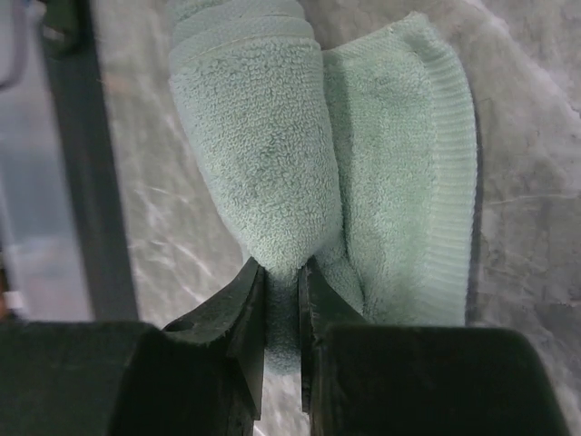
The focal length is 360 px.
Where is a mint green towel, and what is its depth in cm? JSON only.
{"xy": [382, 217], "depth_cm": 13.9}
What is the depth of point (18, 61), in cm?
41.7
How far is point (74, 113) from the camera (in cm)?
32.9
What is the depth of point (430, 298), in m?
0.126
